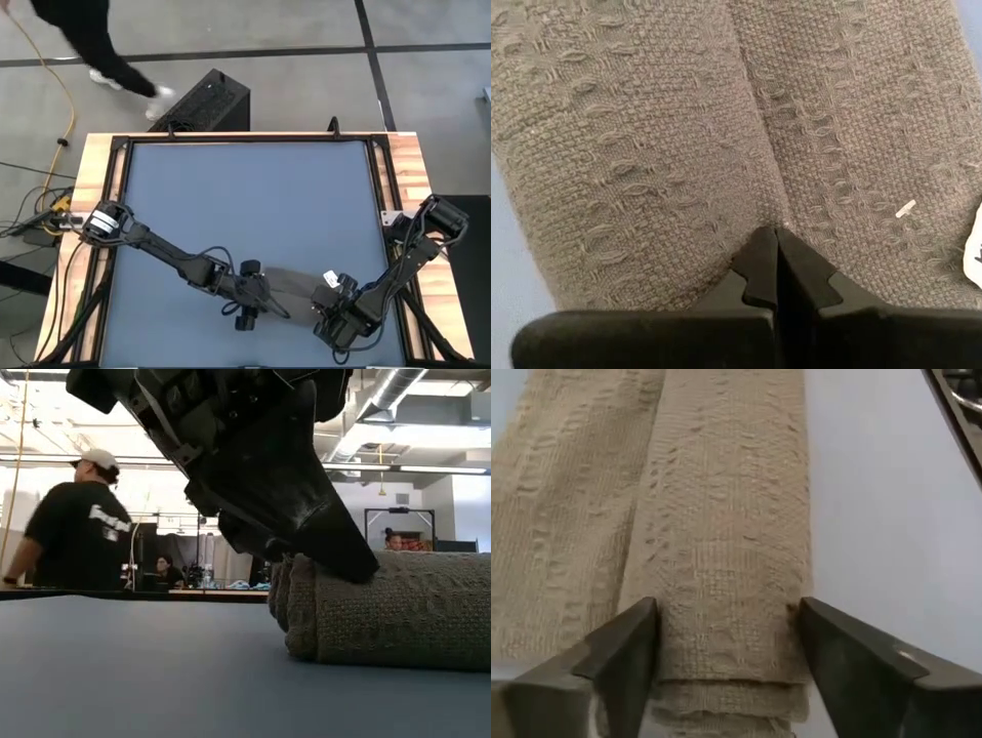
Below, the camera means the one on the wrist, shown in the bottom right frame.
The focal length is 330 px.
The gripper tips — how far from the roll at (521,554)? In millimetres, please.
around 86 mm
